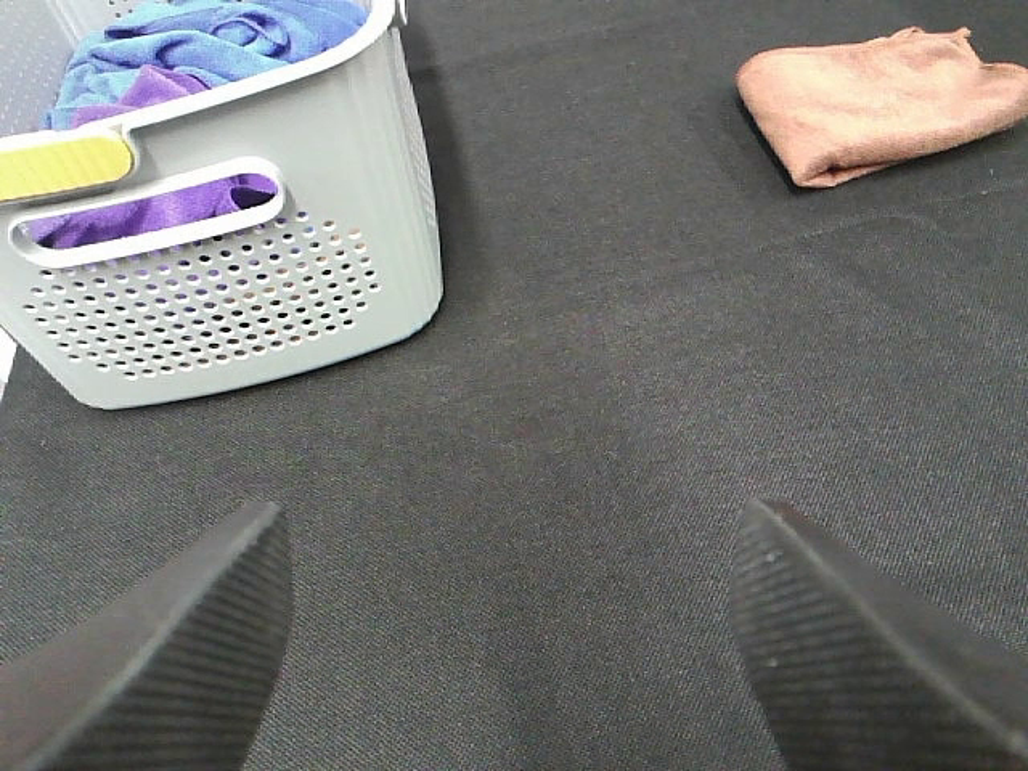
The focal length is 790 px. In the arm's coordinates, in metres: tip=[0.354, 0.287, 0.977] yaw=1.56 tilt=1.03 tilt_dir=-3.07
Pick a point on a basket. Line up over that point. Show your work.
Basket: at (309, 280)
Where the gripper would land: below the image
Error right in the image ≈ -0.122 m
Error up in the image ≈ 0.231 m
Image right, in the arm's axes = (cos(yaw), sin(yaw)) = (cos(1.56), sin(1.56)) = (0.011, 1.000)
Image up, in the arm's axes = (-sin(yaw), cos(yaw)) = (-1.000, 0.011)
Move = error right · image right + error up · image up = -0.122 · (0.011, 1.000) + 0.231 · (-1.000, 0.011) = (-0.232, -0.119) m
New position = tip + move = (0.354, 0.287) + (-0.232, -0.119) = (0.122, 0.168) m
Length of the move = √((-0.232)² + (-0.119)²) = 0.261 m
Lined up already (within 0.02 m)? 0.261 ≥ 0.02, so no
